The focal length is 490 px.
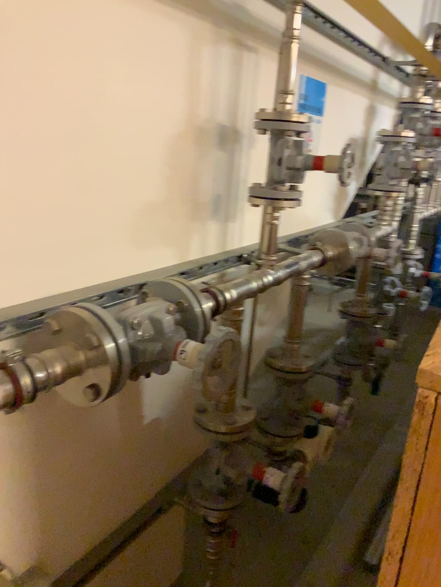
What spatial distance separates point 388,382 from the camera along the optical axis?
3369 mm

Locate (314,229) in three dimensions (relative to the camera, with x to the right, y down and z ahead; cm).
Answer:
(35, -22, 183)

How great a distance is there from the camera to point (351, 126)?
2.10m

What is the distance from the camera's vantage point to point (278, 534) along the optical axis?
203cm

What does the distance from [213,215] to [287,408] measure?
2.34 feet

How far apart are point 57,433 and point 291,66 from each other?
99cm

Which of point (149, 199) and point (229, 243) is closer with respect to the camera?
point (149, 199)

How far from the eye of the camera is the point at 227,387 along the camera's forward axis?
954mm

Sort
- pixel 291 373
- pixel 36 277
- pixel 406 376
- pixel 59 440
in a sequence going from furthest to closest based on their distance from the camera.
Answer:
1. pixel 406 376
2. pixel 291 373
3. pixel 59 440
4. pixel 36 277

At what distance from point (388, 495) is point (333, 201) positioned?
53.5 inches

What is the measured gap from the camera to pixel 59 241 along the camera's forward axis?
94cm

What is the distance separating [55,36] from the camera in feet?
2.75

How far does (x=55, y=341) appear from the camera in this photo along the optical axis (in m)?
0.82

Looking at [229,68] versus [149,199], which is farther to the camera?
[229,68]

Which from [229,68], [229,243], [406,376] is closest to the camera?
[229,68]

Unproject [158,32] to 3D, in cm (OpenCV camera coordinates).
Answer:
(-13, -54, 104)

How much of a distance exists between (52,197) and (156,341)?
0.34 meters

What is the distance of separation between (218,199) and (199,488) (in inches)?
33.1

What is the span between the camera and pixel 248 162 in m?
1.47

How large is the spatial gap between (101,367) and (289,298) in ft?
3.83

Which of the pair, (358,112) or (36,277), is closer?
(36,277)

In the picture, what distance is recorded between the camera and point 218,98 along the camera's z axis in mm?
1263

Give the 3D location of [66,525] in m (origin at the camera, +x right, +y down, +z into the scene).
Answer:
(-0.35, 0.55, 1.13)
